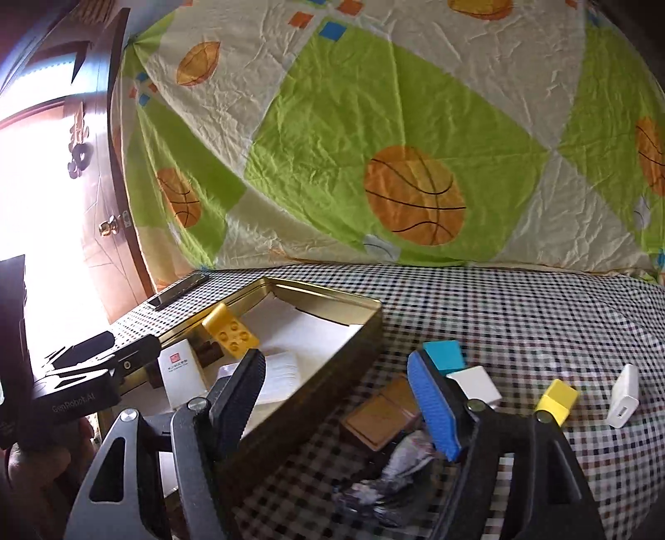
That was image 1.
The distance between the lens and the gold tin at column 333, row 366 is 19.1 cm.
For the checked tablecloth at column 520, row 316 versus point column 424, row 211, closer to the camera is the checked tablecloth at column 520, row 316.
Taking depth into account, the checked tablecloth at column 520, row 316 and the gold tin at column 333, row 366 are 25.0 cm apart.
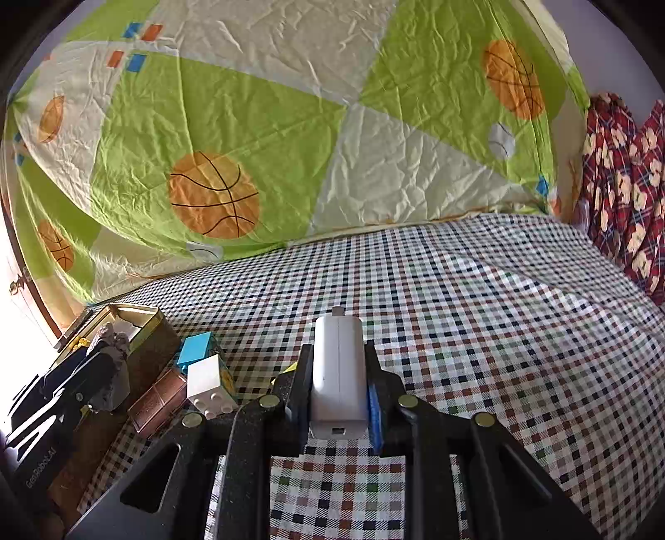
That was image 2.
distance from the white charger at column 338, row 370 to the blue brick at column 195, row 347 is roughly 17.6 cm
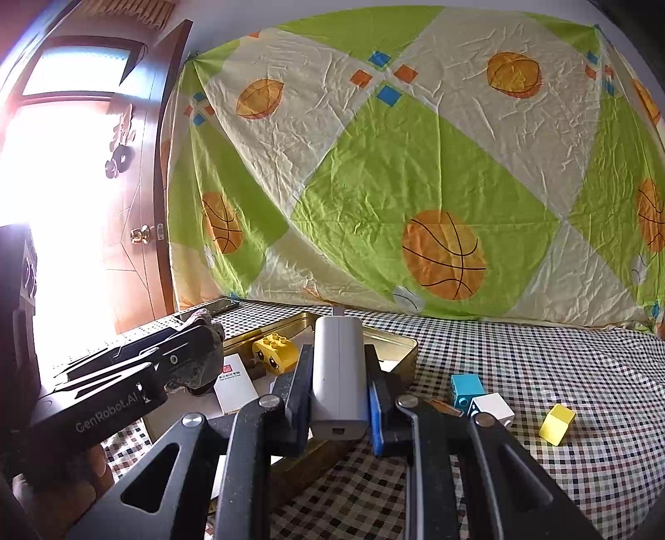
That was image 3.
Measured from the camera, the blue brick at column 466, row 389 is 22.1 cm away.
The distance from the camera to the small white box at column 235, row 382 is 23.5 cm.
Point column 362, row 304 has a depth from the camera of 53.9 cm.
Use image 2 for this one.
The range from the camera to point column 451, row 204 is 37.4 cm.
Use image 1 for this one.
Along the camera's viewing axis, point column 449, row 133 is 29.6 cm out.
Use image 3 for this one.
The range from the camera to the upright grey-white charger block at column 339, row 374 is 9.1 cm.
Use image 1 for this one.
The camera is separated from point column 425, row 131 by 30.7 cm.
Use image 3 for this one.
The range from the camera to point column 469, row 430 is 6.1 cm.
